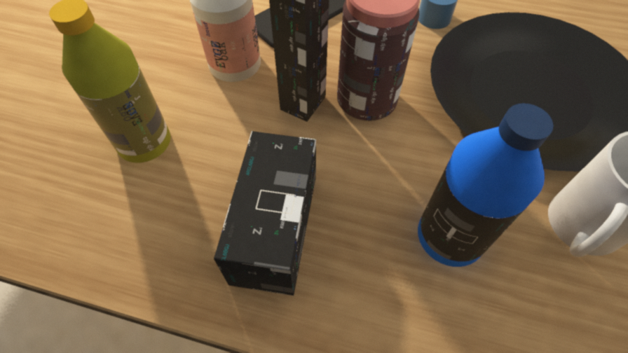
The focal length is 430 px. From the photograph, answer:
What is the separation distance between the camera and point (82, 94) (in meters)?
0.389

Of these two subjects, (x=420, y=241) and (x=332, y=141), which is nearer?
(x=420, y=241)

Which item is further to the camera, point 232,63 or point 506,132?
point 232,63

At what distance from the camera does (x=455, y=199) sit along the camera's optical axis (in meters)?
0.334

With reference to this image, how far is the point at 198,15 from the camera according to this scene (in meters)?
0.471

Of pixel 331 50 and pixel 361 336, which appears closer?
pixel 361 336

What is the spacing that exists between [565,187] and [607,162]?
0.074 metres

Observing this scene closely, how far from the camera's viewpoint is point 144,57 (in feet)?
1.866

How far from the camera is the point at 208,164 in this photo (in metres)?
0.480

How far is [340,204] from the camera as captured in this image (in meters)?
0.453

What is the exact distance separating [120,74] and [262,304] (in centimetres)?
24.6

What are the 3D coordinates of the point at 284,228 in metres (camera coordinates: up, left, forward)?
(-0.044, 0.025, 0.359)

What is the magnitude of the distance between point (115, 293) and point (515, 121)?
0.373 meters

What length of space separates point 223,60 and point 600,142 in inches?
17.59

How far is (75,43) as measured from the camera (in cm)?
35.6

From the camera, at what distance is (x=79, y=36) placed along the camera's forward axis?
1.156ft

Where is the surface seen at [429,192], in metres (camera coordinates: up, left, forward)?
(-0.018, -0.126, 0.461)
